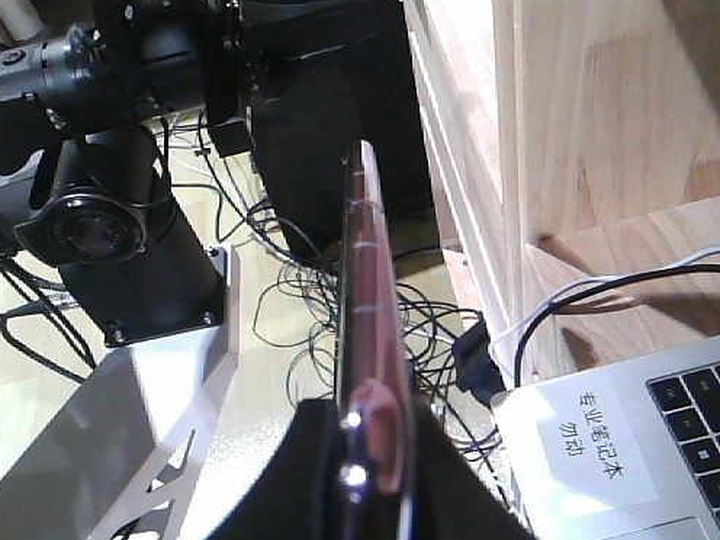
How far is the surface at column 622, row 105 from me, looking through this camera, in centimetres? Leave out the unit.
43.1

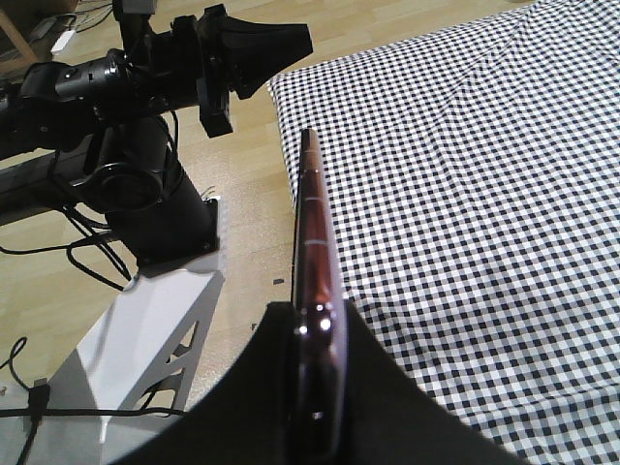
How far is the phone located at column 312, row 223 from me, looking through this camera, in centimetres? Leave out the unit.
12.5

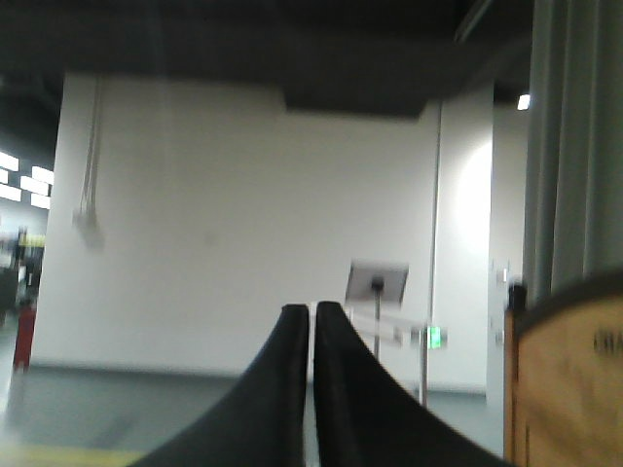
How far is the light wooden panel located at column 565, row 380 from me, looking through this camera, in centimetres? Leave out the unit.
117.1

